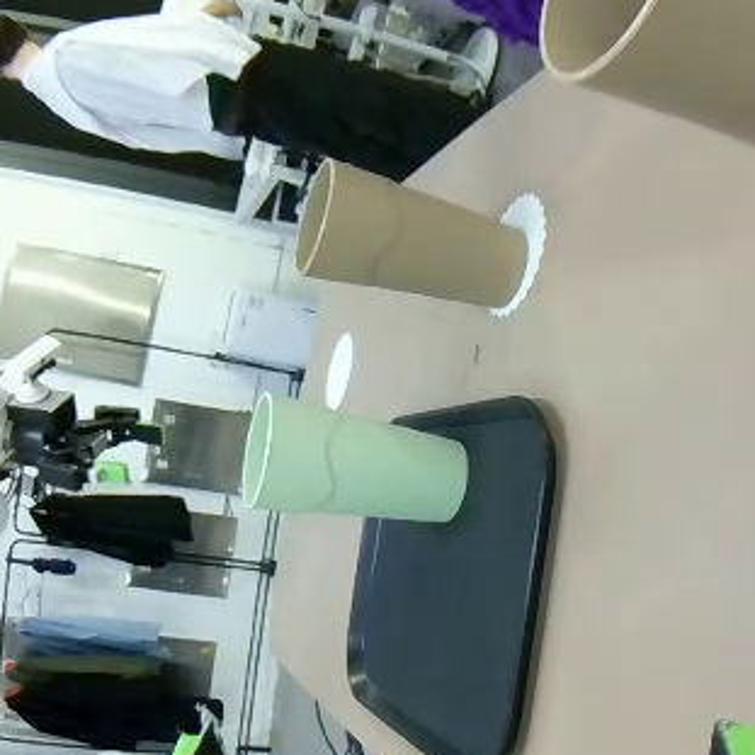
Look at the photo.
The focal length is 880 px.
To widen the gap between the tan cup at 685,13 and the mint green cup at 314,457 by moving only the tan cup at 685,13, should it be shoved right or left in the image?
Right

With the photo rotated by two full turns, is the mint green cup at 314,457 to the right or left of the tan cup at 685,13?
Left

